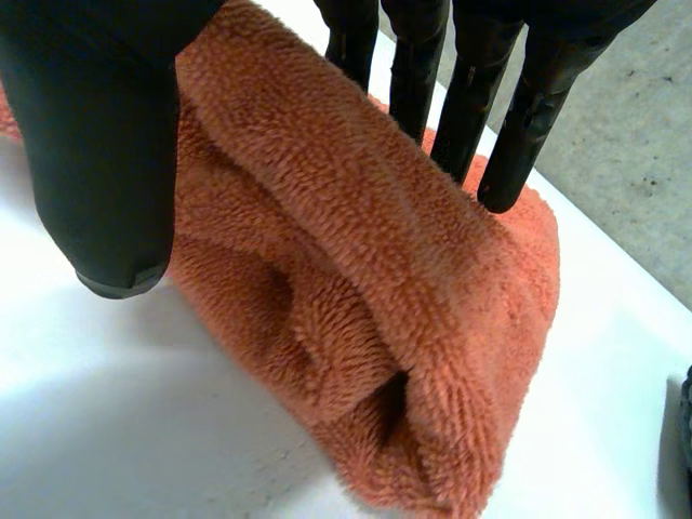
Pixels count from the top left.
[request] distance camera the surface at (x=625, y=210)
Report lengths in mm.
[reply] It's roughly 529 millimeters from the lens.
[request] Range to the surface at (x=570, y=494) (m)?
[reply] Estimated at 0.166 meters.
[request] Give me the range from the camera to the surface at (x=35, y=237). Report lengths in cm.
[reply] About 12.5 centimeters from the camera.
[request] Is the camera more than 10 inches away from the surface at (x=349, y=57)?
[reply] no
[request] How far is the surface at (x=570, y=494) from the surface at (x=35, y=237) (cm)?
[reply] That's roughly 21.0 centimeters.
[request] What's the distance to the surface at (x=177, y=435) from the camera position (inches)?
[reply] Roughly 4.2 inches from the viewpoint.
